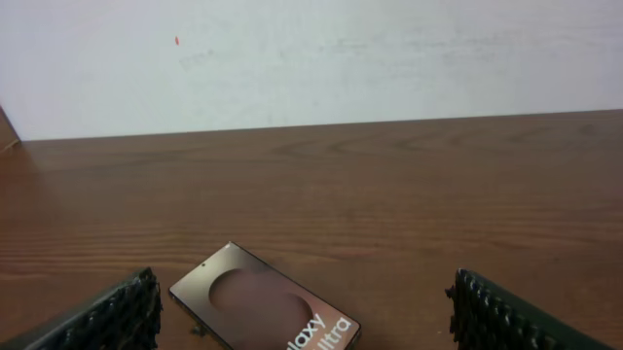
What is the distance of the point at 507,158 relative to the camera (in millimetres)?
479

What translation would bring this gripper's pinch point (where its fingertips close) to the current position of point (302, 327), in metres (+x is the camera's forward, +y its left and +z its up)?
(0.159, 0.009, -0.089)

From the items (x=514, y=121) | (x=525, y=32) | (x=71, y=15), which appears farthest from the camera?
(x=514, y=121)

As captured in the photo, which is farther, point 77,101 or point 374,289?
point 77,101

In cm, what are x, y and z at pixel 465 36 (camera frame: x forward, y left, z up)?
(54.6, -26.4, 24.2)

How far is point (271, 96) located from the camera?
1.915 feet

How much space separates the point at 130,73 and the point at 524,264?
25.40 inches

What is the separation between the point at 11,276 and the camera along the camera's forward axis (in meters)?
0.324

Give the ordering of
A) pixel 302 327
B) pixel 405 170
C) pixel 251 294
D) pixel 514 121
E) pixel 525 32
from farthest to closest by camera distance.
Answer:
pixel 514 121, pixel 525 32, pixel 405 170, pixel 251 294, pixel 302 327

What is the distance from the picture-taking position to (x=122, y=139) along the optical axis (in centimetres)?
60.4

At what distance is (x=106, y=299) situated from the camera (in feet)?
0.243

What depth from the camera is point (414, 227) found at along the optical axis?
363 mm

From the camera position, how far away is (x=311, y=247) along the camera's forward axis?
34.3 centimetres

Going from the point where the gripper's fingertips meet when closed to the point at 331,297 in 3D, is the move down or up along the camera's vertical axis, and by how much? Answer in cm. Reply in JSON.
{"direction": "down", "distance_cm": 7.9}

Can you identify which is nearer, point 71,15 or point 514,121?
point 71,15

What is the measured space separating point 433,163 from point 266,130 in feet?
1.010

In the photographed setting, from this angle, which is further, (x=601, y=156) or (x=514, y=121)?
(x=514, y=121)

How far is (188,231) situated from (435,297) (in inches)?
10.87

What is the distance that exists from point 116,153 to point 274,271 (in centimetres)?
41.9

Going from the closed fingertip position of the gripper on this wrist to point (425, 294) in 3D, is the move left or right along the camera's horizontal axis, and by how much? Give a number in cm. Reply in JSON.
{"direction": "right", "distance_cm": 10.3}

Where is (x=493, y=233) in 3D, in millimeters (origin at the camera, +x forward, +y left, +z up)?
(347, -197, -65)

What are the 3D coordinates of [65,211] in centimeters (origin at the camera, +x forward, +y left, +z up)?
(41.6, 33.1, -4.8)

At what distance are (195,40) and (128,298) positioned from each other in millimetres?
541

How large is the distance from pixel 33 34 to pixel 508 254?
75.8 cm

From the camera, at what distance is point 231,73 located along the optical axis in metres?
0.561

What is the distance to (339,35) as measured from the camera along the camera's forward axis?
0.531 m

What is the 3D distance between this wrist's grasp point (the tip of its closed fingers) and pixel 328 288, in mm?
215
